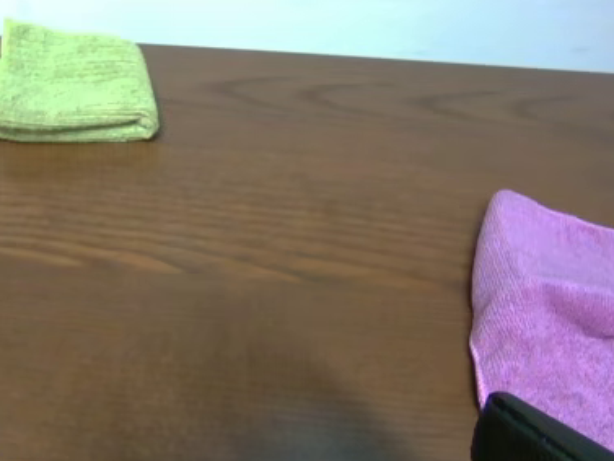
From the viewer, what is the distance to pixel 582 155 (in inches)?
19.37

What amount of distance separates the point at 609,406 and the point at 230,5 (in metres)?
0.504

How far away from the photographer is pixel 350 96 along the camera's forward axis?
52.8 centimetres

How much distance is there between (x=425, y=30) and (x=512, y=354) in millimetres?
436

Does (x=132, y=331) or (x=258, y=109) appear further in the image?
(x=258, y=109)

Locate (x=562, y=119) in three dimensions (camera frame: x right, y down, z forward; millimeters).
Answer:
(240, -106, 541)

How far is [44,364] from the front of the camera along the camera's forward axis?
255 mm

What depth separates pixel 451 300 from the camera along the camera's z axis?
1.098 ft

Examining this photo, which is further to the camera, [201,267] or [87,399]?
[201,267]

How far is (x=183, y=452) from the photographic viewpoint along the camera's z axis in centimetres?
23.4

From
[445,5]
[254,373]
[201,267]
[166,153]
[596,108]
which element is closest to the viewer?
[254,373]

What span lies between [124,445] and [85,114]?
263 mm

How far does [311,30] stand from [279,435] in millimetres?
483

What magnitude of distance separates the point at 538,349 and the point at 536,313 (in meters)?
0.022

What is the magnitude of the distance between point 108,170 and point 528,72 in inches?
18.73

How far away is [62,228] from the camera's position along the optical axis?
1.086 feet

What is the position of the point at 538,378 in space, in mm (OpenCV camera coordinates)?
(119, 77, 296)

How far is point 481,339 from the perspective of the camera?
0.311 metres

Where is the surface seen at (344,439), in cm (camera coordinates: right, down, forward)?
(1.7, 9.8, 25.4)

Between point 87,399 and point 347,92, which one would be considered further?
point 347,92

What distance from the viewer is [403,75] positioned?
57.9cm

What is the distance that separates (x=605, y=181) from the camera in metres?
0.463

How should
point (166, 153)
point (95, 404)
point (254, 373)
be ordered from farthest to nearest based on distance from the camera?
1. point (166, 153)
2. point (254, 373)
3. point (95, 404)
